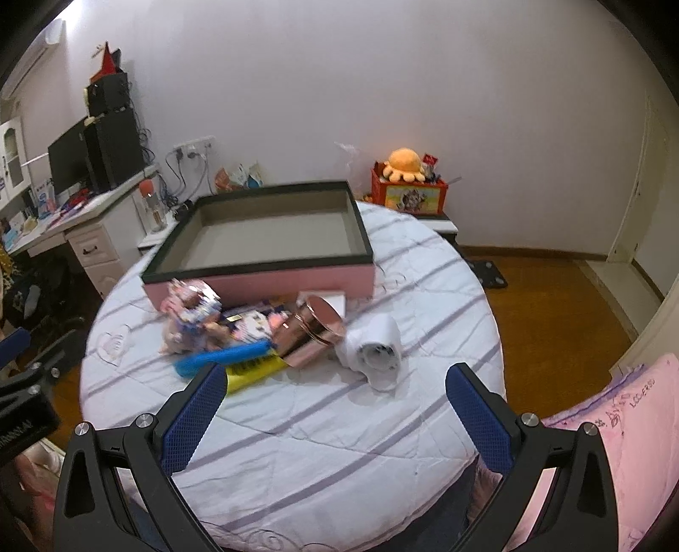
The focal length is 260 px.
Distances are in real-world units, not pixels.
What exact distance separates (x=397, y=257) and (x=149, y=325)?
1.132 ft

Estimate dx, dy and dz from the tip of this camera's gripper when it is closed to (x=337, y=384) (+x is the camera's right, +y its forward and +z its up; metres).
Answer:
(0.001, 0.092, -0.045)

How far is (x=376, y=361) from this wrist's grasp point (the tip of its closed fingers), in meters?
0.10

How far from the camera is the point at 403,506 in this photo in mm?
140

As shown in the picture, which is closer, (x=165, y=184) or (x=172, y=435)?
(x=172, y=435)

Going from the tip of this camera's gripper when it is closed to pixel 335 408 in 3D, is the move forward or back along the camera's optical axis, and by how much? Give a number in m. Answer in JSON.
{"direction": "forward", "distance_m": 0.074}

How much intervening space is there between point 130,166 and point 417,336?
1.40 metres

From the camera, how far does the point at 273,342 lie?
8.93 inches

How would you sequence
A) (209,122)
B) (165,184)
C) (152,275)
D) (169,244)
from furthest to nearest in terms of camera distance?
(165,184)
(209,122)
(169,244)
(152,275)

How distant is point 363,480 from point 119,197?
1.28 metres

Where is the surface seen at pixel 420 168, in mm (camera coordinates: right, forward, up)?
(394, 1067, 566)

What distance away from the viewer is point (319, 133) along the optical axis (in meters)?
1.07

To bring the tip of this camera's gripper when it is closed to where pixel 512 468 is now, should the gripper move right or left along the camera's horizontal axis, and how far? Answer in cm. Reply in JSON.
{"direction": "right", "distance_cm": 4.5}

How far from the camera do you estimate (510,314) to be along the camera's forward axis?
1.19 m

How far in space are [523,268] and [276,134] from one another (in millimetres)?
1741

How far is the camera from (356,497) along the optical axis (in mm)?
148

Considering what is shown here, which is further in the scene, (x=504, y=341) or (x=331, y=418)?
(x=504, y=341)

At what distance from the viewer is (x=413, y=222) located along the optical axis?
0.43m

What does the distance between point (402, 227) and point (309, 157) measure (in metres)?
0.94

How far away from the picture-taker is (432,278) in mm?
322

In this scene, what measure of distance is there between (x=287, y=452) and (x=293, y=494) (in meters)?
0.04

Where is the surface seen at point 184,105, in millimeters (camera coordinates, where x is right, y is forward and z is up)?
(-740, 886, 915)

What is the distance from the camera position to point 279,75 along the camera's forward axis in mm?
864

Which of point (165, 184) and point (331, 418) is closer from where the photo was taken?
point (331, 418)

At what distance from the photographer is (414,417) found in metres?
0.19

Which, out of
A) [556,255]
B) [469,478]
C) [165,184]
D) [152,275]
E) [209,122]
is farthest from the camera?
[556,255]

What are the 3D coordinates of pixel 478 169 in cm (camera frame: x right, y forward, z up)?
(79.9, 117.9, 67.7)
